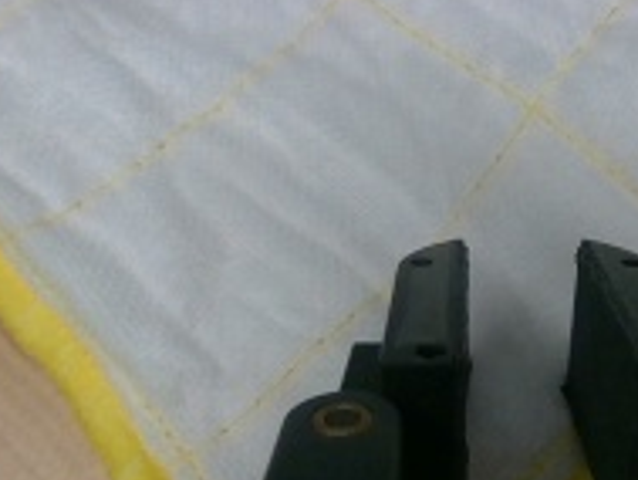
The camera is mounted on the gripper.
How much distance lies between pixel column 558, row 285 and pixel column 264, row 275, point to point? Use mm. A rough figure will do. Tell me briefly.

About 49 millimeters, straight-line.

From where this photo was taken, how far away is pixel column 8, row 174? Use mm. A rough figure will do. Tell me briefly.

About 145 millimeters.

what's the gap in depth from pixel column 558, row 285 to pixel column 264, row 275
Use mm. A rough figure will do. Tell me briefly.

Just about 22 millimeters.

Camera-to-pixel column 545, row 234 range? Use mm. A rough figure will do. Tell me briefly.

I'd estimate 108 millimeters.

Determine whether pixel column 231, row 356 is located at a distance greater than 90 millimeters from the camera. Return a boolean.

true

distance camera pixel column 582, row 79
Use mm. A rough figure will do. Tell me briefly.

Roughly 131 millimeters.

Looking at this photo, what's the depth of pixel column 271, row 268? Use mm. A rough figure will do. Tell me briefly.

127 millimeters.

